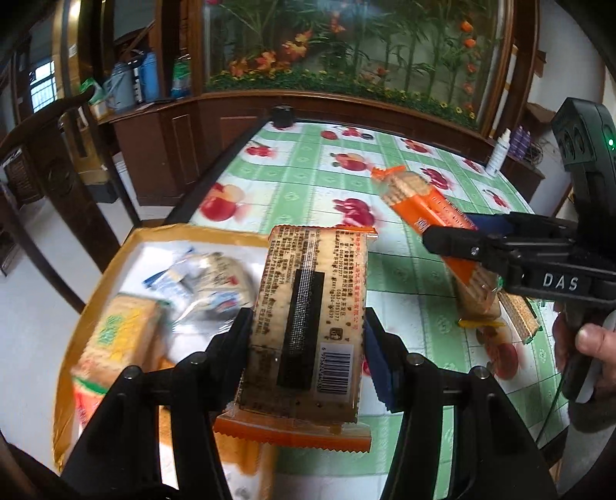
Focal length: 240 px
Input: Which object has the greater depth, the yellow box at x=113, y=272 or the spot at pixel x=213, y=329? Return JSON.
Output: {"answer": "yellow box at x=113, y=272"}
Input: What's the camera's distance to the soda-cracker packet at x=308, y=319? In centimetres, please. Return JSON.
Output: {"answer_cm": 10.5}
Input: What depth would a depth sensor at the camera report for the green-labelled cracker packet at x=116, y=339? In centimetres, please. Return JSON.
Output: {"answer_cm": 12.7}
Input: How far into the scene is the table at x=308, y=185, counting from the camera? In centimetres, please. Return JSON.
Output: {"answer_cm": 38.4}
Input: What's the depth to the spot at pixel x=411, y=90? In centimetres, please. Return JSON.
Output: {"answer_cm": 101.6}
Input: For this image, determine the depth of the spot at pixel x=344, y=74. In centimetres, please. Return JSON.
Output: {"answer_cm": 101.5}
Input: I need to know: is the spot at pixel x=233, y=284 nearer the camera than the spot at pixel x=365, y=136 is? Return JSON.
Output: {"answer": true}
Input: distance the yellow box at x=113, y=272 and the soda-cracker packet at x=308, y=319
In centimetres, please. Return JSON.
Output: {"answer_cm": 22.6}
